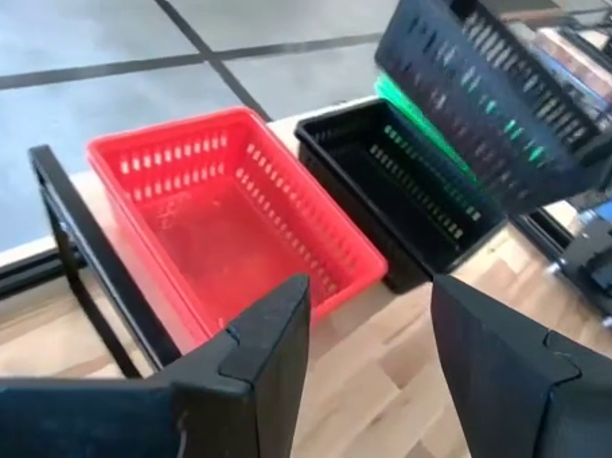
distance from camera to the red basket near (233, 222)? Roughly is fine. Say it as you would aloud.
thirteen inches
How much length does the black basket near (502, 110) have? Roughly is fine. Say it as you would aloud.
six inches
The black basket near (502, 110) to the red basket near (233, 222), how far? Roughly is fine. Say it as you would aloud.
eight inches
